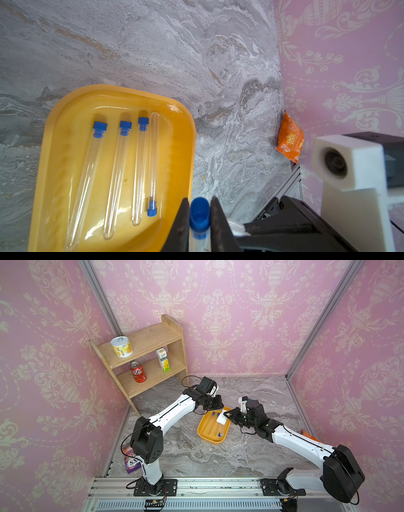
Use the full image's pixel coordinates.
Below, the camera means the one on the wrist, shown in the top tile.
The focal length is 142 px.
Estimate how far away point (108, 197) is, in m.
0.205
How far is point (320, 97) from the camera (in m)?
0.502
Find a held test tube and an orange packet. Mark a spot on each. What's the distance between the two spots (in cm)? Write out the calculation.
Held test tube: pixel (199, 215), depth ≈ 8.6 cm
Orange packet: pixel (289, 140), depth ≈ 46.8 cm
Difference in the image plane ≈ 29.7 cm
Depth difference = 46.8 - 8.6 = 38.2 cm
Straight-line distance = √(difference in the image plane² + depth difference²) = √(29.7² + 38.2²) = 48.4 cm
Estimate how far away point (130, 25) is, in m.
0.223
